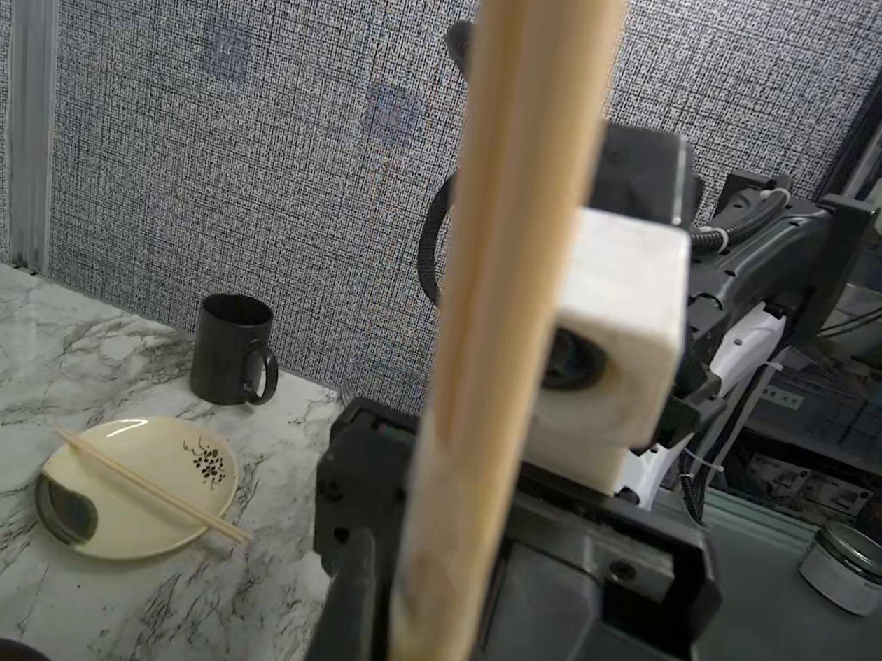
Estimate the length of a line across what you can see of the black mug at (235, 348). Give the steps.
Physical size: about 8.0 cm
Edge pixels: (194, 348), (270, 349)
Apparent size = sqrt((270 - 194)^2 + (349 - 348)^2) = 76 px
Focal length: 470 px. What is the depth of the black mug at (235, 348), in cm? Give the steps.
Depth = focal length * physical size / apparent size = 470 * 8.0 / 76 = 49.5 cm
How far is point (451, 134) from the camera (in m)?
0.59
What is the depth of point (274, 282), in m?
0.68
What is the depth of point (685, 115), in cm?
53.6
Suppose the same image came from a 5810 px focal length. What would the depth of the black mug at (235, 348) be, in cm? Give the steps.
Depth = focal length * physical size / apparent size = 5810 * 8.0 / 76 = 611.6 cm
